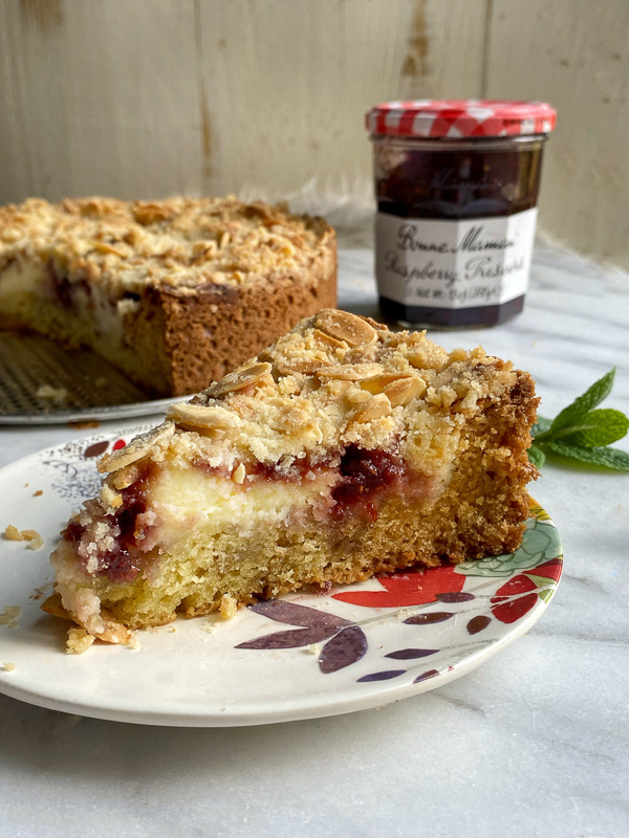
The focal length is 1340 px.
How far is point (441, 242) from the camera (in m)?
0.56
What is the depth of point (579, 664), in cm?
35.4
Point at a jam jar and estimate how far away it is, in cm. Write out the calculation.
Position in the image: (456, 206)
Opposite edges: (443, 326), (467, 102)
Apparent span = √((467 − 443)² + (326 − 102)²) = 225 px
Actual span ≈ 9.5 cm
Distance from the camera = focal length × actual span ÷ apparent span = 1340 × 9.5 ÷ 225 = 56.6 cm
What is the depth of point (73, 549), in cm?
34.9
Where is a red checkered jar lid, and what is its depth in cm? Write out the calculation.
Position in the image: (459, 119)
Opposite edges: (365, 119), (556, 117)
Apparent span = √((556 − 365)² + (119 − 117)²) = 191 px
Actual span ≈ 7.7 cm
Distance from the camera = focal length × actual span ÷ apparent span = 1340 × 7.7 ÷ 191 = 54.0 cm
